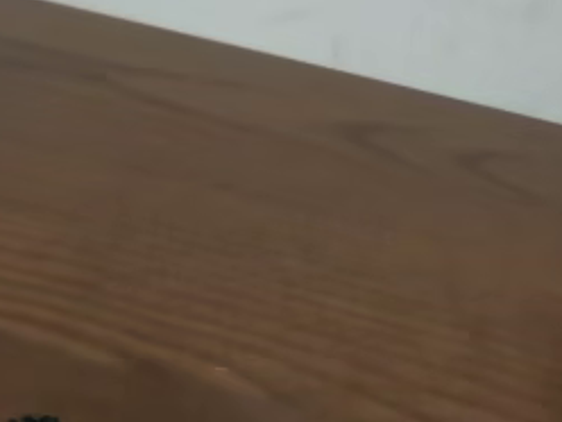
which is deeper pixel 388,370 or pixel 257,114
Pixel 257,114 is deeper.
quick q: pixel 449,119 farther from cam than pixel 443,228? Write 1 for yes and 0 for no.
1
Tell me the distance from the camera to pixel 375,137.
53.2 centimeters, roughly.
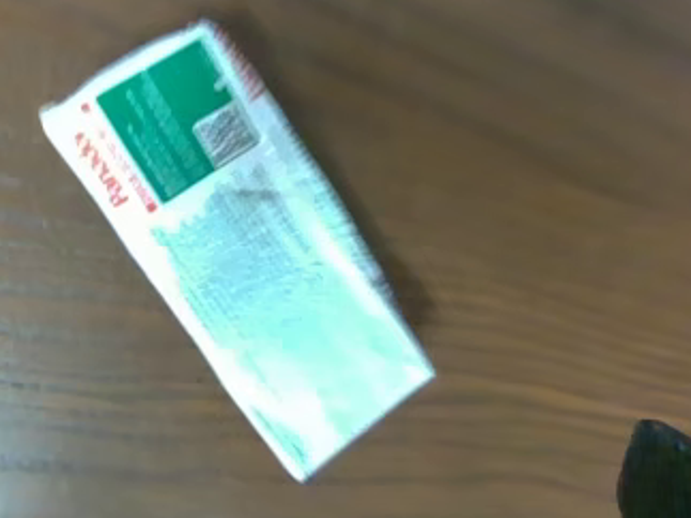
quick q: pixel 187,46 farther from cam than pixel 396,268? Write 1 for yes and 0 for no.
0
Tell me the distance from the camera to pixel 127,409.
20.9 centimeters, roughly.
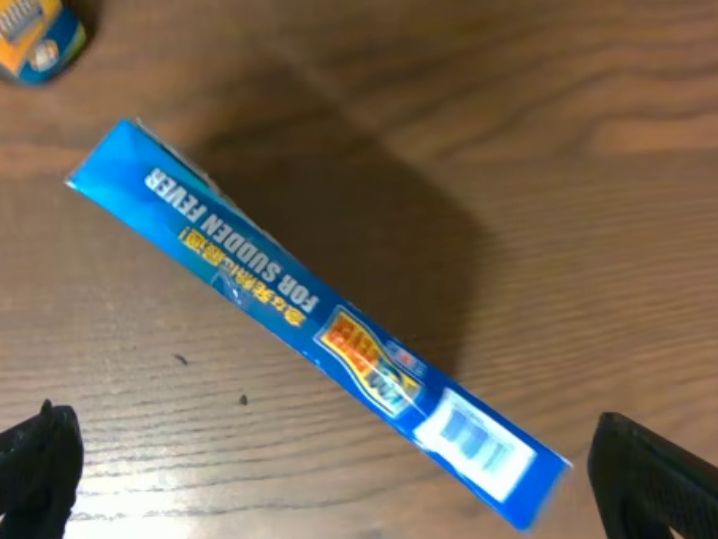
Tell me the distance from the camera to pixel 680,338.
27.7 centimeters, roughly.
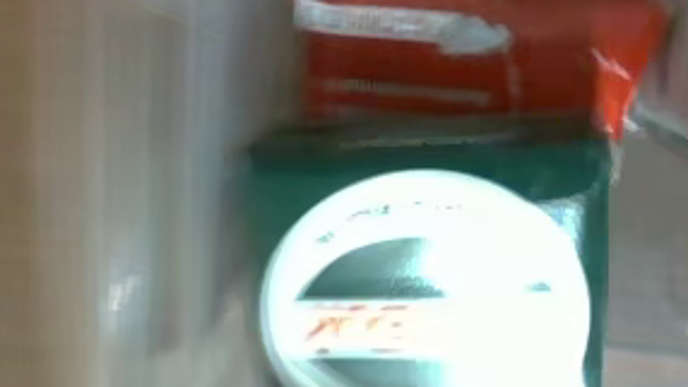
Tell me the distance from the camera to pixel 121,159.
20.7 centimeters, roughly.
